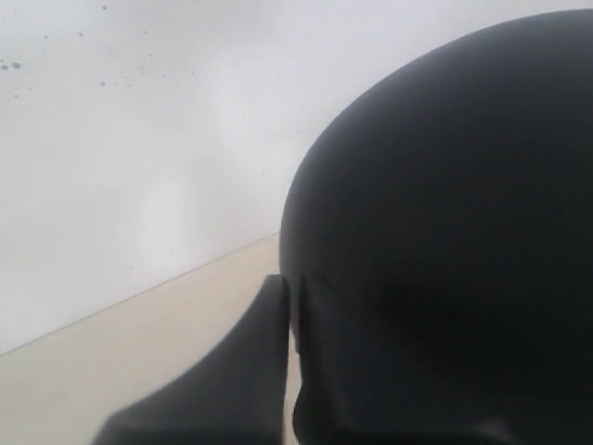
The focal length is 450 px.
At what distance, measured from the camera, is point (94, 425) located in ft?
1.589

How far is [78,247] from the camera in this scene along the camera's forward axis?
547 mm

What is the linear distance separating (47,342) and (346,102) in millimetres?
491

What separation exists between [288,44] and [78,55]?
0.224m

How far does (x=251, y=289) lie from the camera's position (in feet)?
1.977

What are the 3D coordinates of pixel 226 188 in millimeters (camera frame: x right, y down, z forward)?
(-90, -18, 597)

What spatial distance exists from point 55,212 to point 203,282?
0.205 m

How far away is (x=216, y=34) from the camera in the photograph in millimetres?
490

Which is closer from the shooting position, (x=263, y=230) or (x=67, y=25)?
(x=67, y=25)

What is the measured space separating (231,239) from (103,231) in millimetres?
170

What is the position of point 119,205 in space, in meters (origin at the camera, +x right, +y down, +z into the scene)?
(-0.207, 0.004, 0.543)

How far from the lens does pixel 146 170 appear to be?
53.4 centimetres

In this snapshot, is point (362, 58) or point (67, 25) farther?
point (362, 58)

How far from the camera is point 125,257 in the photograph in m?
0.583

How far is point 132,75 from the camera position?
18.70 inches

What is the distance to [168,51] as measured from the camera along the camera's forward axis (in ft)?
1.567

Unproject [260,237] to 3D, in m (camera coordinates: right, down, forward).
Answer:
(-0.050, 0.053, 0.669)

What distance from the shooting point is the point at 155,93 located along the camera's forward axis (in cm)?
49.4

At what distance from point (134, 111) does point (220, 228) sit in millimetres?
200

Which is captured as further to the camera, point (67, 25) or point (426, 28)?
point (426, 28)

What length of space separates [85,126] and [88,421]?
31.1cm
